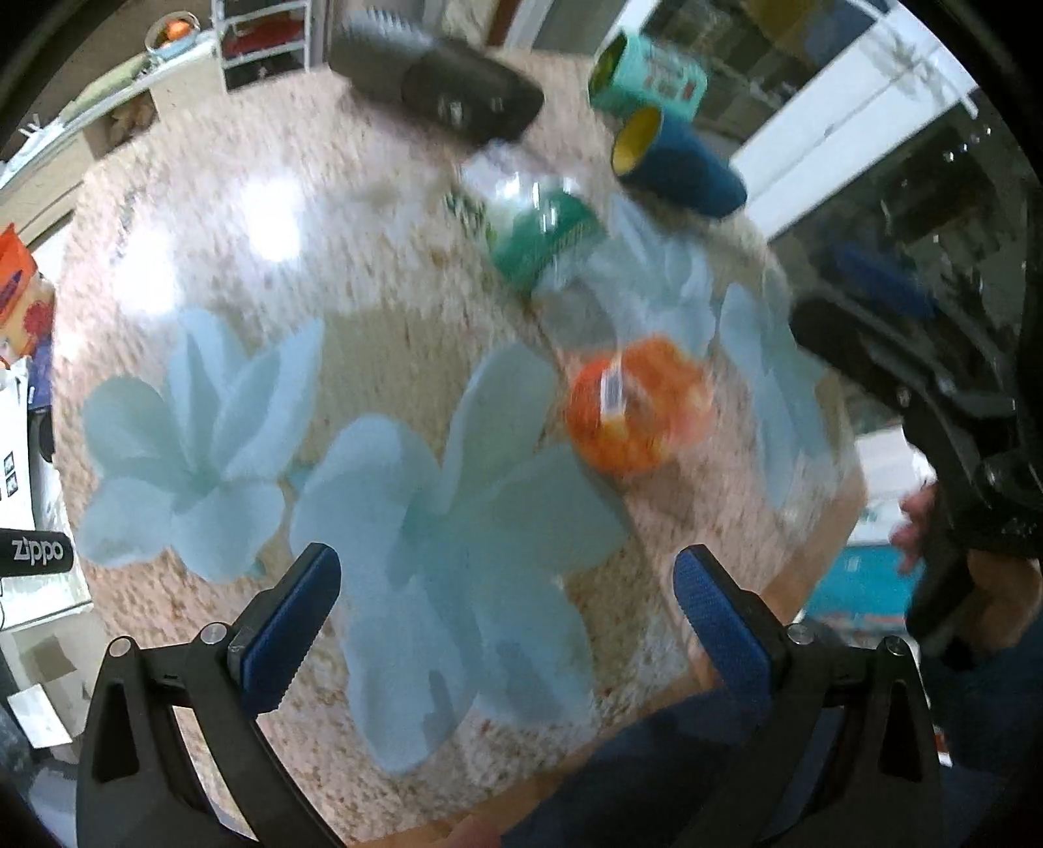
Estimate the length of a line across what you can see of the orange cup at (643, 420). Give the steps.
Physical size ≈ 6.0 cm
Endpoints: (617, 351), (660, 465)
Size in pixels = √((660 - 617)² + (465 - 351)²) = 122 px
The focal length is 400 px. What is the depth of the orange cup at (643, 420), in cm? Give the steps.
Depth = focal length · physical size / size in pixels = 400 · 6.0 / 122 = 19.7 cm
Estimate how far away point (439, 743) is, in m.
0.169
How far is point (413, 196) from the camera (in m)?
0.231
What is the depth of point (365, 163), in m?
0.226
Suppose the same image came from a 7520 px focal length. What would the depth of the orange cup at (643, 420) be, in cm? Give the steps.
Depth = focal length · physical size / size in pixels = 7520 · 6.0 / 122 = 369.8 cm
